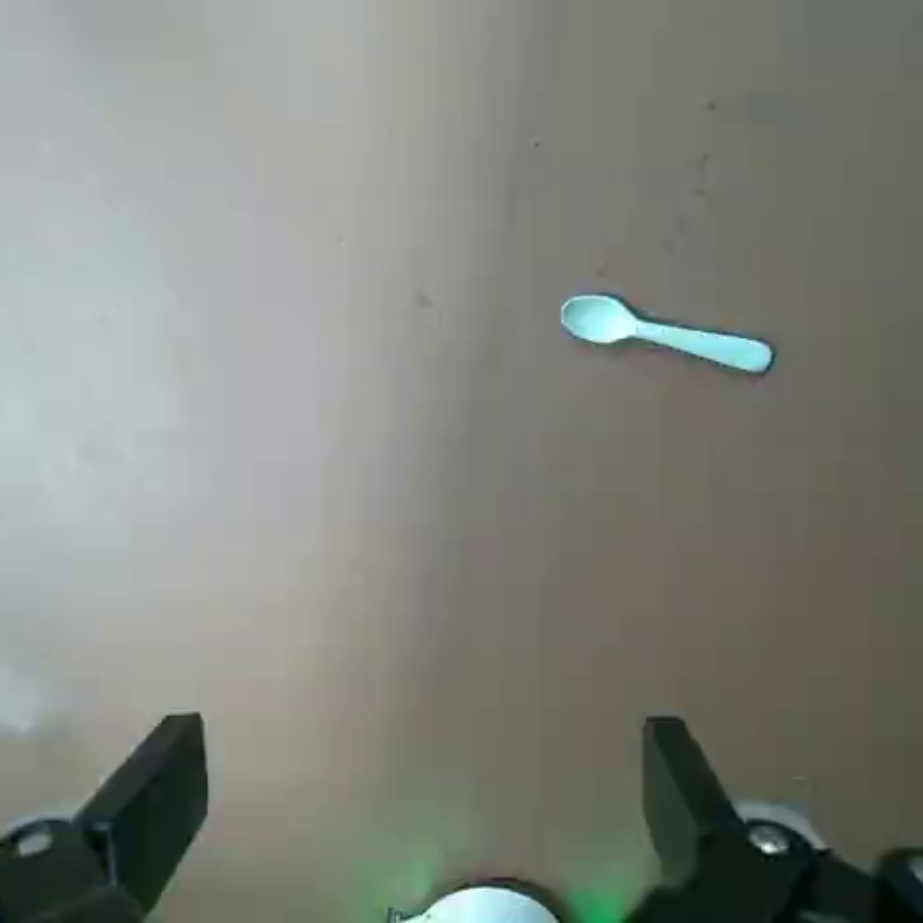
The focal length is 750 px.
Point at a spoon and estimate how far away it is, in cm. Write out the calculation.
Location: (598, 318)
Endpoints: (561, 311), (771, 351)
Apparent span = √((771 − 561)² + (351 − 311)²) = 214 px
Actual span ≈ 15.7 cm
Distance = focal length × actual span ÷ apparent span = 750 × 15.7 ÷ 214 = 55.0 cm
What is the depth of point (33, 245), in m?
0.561
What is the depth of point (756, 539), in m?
0.583
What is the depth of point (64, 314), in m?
0.573
